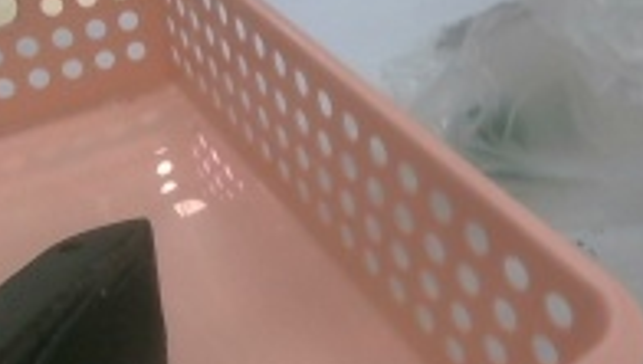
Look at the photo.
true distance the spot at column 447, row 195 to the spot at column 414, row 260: 0.034 m
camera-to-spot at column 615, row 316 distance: 0.145 m
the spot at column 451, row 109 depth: 0.330 m
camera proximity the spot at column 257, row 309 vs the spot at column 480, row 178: the spot at column 480, row 178
